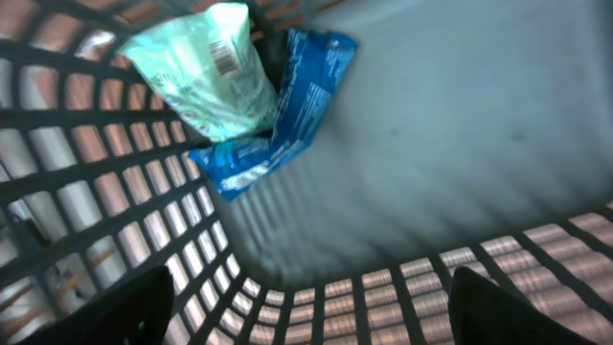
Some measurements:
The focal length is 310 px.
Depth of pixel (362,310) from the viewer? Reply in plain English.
From the viewpoint of this photo, pixel (362,310) is 25.3 cm away.
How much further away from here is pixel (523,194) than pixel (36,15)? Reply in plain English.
The camera's distance to pixel (523,194) is greater than its distance to pixel (36,15) by 12.7 cm.
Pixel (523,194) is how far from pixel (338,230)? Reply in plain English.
A string stretched from pixel (338,230) to pixel (523,194) would measure 16.8 cm.
